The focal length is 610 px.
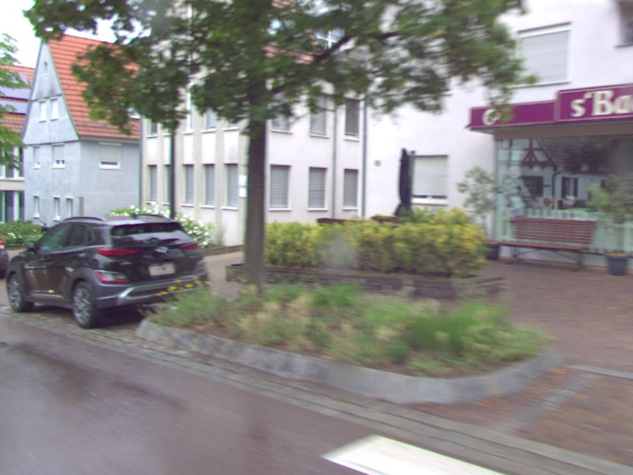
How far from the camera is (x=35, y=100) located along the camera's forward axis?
1379 inches

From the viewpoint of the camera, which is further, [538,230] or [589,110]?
[538,230]

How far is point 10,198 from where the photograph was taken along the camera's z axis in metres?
43.8

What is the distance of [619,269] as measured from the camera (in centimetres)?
1020

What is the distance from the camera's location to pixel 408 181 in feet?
47.5

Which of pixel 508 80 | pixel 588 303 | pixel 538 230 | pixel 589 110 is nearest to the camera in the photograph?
pixel 508 80

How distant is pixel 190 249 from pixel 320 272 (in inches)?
119

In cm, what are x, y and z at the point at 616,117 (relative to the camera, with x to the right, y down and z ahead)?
(543, -210, 1032)

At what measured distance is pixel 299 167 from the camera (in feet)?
74.2

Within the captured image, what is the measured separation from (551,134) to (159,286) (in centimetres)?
803

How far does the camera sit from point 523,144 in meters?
13.9

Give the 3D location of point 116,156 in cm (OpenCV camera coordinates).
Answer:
(-998, -403, 3238)

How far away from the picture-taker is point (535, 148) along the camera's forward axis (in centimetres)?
1489

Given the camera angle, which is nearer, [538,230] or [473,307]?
[473,307]

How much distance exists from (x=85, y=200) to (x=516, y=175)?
24.4m

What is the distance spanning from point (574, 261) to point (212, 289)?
23.6 feet

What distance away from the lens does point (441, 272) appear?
400 inches

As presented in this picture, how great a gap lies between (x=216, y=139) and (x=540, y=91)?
1308 centimetres

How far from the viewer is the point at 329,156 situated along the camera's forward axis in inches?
927

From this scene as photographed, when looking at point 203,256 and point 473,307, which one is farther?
point 203,256

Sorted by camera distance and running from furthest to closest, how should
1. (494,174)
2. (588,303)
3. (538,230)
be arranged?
1. (494,174)
2. (538,230)
3. (588,303)

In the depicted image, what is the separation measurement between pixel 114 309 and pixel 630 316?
23.2 ft

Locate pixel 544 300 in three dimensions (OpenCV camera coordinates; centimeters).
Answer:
(347, 94, 891)
